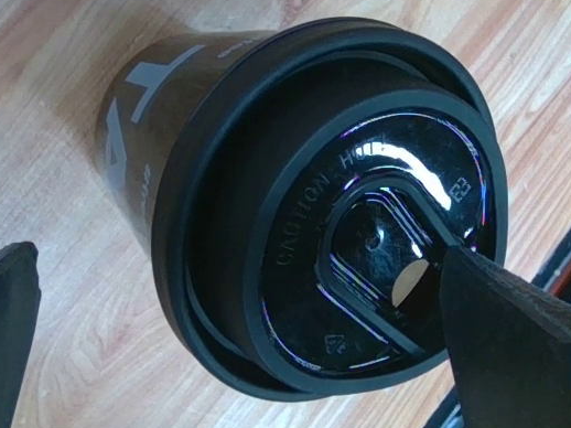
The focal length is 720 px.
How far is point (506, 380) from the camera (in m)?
0.112
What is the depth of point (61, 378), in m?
0.253
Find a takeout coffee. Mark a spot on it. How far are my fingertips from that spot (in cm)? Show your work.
Where the fingertips would meet: at (239, 267), depth ≈ 14.9 cm
Takeout coffee: at (305, 205), depth ≈ 13.9 cm
Forward = object depth − fingertip depth = 13.9 − 14.9 = -1.0 cm
Right of the fingertips ≈ 1.3 cm
Down from the fingertips ≈ -1.3 cm
Straight-line distance = √(forward² + right² + down²) = √((-1.0)² + 1.3² + (-1.3)²) = 2.1 cm
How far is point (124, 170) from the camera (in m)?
0.188
